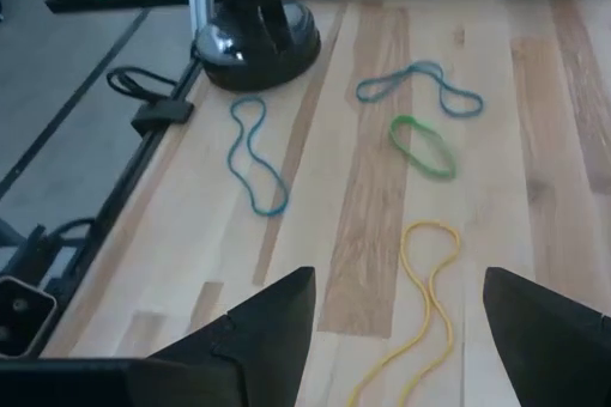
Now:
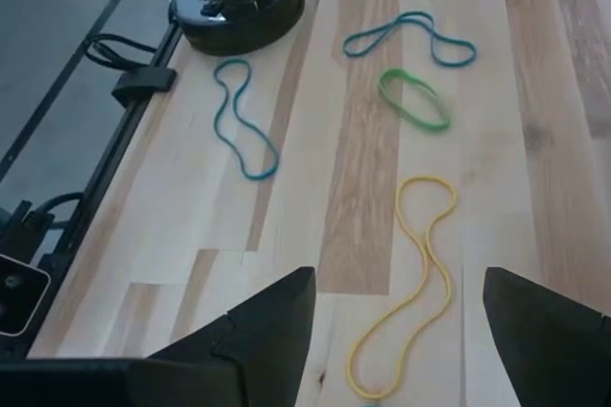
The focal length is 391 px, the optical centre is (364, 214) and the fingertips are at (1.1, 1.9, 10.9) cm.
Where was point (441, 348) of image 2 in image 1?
[442, 394]
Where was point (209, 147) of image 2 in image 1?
[221, 181]
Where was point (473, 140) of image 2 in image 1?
[477, 189]
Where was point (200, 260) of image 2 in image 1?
[206, 292]
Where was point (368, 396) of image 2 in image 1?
out of view
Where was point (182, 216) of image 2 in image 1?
[191, 247]
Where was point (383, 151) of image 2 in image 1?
[391, 195]
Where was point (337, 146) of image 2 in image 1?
[346, 188]
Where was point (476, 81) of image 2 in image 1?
[482, 132]
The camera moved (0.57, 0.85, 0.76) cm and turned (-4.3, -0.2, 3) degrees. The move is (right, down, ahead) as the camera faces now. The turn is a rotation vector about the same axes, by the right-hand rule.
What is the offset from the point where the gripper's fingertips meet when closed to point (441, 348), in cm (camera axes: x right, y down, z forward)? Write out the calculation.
Same point in image 1: (442, 394)
Lens distortion: small
With the camera's turn undone = (442, 394) rotated by (4.3, 0.2, -3) degrees = (449, 356)
Disparity in x = 449 - 441 = 8 px, too small to triangulate
Depth by eye: about 21.3 cm
Right of the camera = (x - centre x) * depth / focal length = (441 - 364) * 21.3 / 391 = 4.2 cm
Down from the camera = (y - centre y) * depth / focal length = (348 - 214) * 21.3 / 391 = 7.3 cm
Offset = (right, down, depth) - fingertips = (4.2, 7.3, 21.3) - (1.1, 1.9, 10.9) = (3.1, 5.4, 10.4) cm
Would the fingertips close on that exact spot? no
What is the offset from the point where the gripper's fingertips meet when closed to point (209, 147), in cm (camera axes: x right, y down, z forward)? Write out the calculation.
Same point in image 1: (221, 181)
Lens distortion: small
With the camera's turn undone = (221, 181) rotated by (4.3, 0.2, -3) degrees = (219, 159)
Disparity in y = 159 - 147 = 12 px
Pixels from centre = 159 - 214 = -55 px
Depth = (focal length * move down - pixels from centre * move ahead) / disparity = (391 * 0.85 - (-55) * 0.76) / 12 = (332.35 - (-41.8)) / 12 = 374.15 / 12 = 31.2 cm
Right of the camera = (x - centre x) * depth / focal length = (209 - 364) * 31.2 / 391 = -12.4 cm
Down from the camera = (y - centre y) * depth / focal length = (147 - 214) * 31.2 / 391 = -5.3 cm
Offset = (right, down, depth) - fingertips = (-12.4, -5.3, 31.2) - (1.1, 1.9, 10.9) = (-13.5, -7.2, 20.3) cm
Would the fingertips close on that exact spot? no
